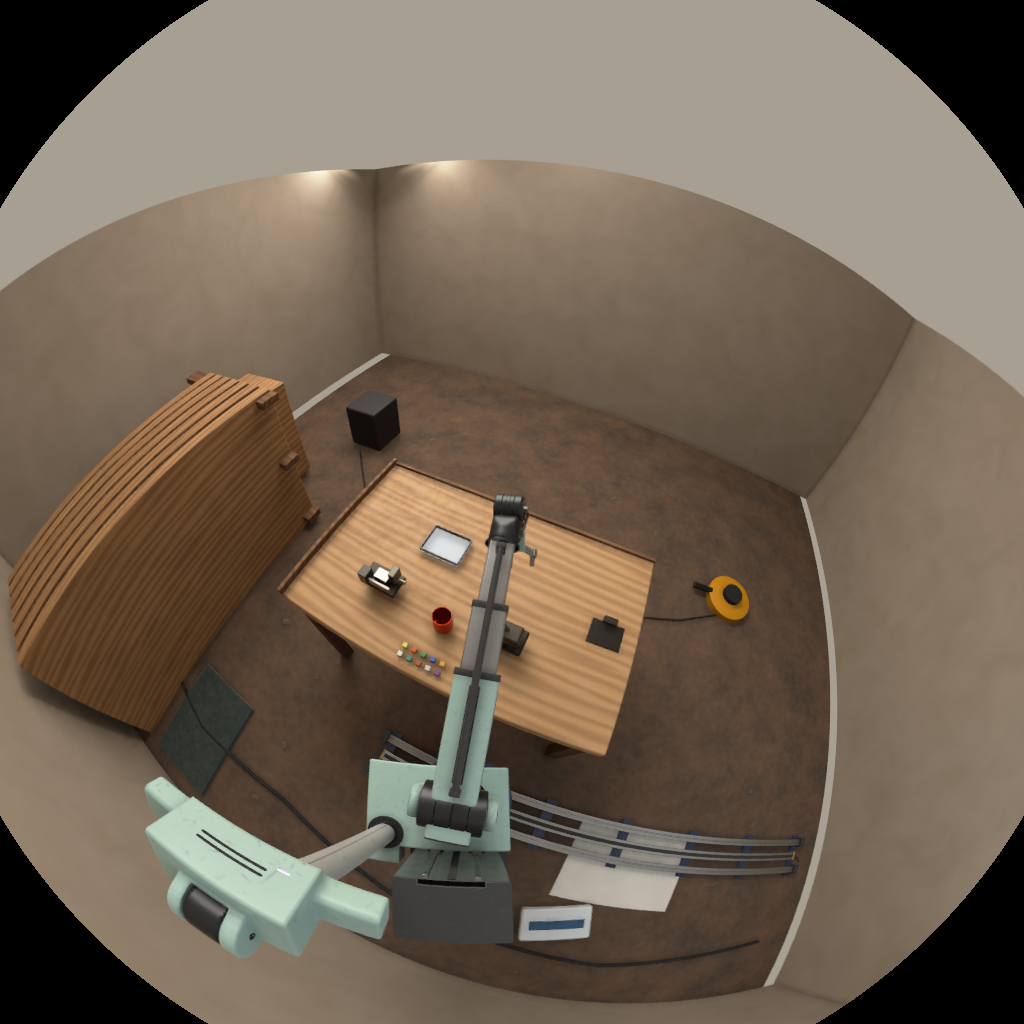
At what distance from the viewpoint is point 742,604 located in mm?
2247

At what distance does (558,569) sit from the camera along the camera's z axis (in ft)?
4.893

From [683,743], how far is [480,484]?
7.821 ft

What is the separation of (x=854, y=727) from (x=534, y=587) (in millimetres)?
2737

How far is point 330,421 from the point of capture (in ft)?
10.814

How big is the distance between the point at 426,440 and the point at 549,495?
1251 mm

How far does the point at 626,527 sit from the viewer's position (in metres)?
2.736

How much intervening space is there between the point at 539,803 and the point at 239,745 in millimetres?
1715

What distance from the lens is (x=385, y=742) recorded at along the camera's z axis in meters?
1.513

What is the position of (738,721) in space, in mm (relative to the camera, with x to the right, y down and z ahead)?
(1468, 1357, 1723)

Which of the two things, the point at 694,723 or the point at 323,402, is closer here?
the point at 694,723

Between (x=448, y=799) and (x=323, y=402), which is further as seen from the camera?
(x=323, y=402)

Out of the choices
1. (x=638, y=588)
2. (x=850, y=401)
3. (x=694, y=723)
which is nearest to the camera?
(x=638, y=588)

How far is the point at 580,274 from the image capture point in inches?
113.19

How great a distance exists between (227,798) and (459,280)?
4.833 metres

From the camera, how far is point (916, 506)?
149.8 centimetres

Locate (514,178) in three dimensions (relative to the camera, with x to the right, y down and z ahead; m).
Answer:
(0.024, -3.142, 2.348)

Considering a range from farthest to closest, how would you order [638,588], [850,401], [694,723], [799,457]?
[799,457]
[850,401]
[694,723]
[638,588]

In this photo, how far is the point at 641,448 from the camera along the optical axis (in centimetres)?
347.2

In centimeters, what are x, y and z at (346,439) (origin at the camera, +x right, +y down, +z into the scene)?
(-157.4, -69.0, 312.2)

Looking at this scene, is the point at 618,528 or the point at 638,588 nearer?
the point at 638,588

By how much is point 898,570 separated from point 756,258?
2832mm

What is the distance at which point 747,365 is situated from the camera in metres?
2.772
